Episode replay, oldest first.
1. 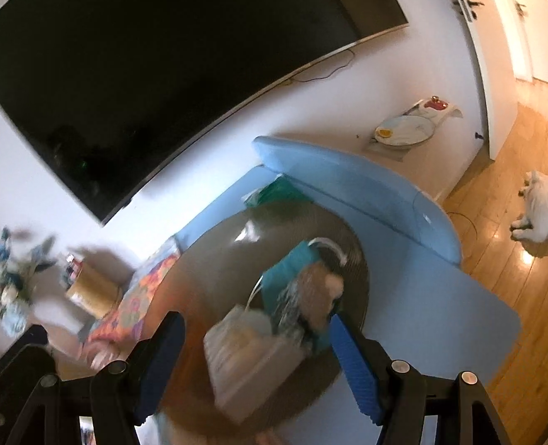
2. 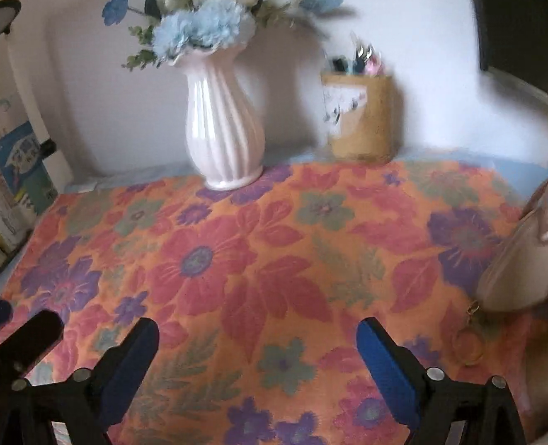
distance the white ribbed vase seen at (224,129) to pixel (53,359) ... 28 centimeters.
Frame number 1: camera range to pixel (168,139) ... 40 centimeters.
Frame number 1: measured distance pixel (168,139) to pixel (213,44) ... 19 centimeters.
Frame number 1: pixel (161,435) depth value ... 16 centimeters.
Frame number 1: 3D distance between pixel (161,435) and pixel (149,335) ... 13 centimeters.
